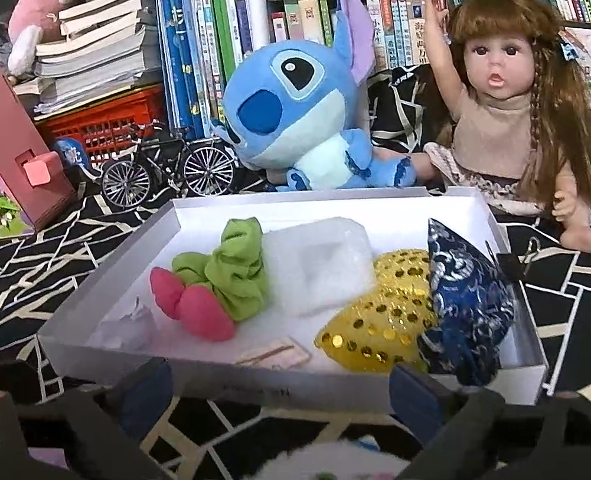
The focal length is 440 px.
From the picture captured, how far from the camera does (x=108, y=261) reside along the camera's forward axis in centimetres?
33.9

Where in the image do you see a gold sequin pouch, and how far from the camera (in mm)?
(379, 320), 229 mm

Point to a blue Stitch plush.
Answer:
(297, 114)

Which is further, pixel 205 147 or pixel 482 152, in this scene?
pixel 205 147

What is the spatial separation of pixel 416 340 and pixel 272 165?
0.286m

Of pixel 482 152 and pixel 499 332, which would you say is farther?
pixel 482 152

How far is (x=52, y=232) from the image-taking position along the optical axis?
51.1 centimetres

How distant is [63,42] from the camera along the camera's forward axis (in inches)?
20.84

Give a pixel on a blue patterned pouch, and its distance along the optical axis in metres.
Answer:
(468, 297), 0.208 metres

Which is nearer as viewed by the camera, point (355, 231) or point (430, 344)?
point (430, 344)

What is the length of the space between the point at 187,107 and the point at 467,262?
0.448m

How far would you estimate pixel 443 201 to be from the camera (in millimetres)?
382

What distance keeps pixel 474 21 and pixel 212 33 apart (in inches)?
12.73

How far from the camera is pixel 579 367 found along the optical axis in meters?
0.216

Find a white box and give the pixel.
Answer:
[96,314]

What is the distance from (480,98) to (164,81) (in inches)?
15.43

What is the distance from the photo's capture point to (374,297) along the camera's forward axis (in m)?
0.249

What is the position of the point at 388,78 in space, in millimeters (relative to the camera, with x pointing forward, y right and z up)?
(472, 106, 184)

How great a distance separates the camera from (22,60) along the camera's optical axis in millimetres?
508

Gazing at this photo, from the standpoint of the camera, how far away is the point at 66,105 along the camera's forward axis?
548 mm

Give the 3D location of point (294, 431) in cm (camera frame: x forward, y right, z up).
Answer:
(21.3, 0.0, -9.9)

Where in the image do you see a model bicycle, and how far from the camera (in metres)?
(167, 167), 0.547 metres

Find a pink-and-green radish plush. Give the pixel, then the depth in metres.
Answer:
(220, 279), 0.279 metres
